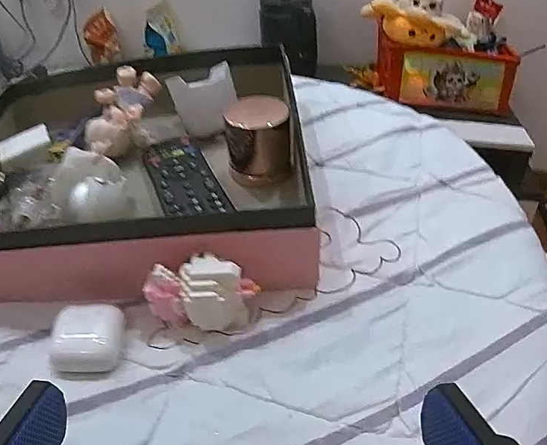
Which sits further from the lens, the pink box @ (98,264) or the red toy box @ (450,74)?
red toy box
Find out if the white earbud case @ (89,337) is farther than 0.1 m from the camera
Yes
